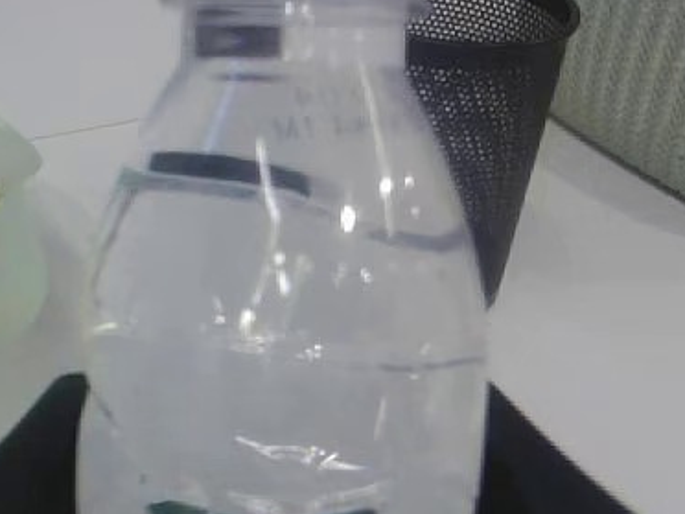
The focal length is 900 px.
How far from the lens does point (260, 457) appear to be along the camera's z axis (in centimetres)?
9.3

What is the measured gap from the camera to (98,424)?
96 mm

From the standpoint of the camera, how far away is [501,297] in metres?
0.32

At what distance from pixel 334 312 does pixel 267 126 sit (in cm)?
2.2

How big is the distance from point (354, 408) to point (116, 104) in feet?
1.06

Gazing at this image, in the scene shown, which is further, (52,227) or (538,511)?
(52,227)

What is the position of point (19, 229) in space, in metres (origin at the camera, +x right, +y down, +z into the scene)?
(-0.102, -0.009, 0.279)

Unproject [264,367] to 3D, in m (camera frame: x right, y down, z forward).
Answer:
(-0.008, 0.011, 0.094)

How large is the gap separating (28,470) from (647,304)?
10.61 inches

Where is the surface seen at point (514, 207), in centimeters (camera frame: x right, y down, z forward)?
(5.8, -1.7, 31.2)

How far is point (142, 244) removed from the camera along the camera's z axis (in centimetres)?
9.9

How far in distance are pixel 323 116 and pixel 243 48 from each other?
1.2 centimetres

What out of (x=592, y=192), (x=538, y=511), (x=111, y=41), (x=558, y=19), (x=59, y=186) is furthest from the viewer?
(x=111, y=41)

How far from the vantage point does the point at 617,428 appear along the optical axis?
274 mm

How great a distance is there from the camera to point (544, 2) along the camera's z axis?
296 mm

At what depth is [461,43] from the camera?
0.848 feet

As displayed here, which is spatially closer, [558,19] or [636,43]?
[558,19]

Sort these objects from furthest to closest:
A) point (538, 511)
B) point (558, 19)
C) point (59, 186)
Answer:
point (59, 186)
point (558, 19)
point (538, 511)

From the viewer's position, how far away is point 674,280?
33.8cm

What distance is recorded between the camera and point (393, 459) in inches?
3.80

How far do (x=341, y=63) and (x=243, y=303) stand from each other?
0.096 ft
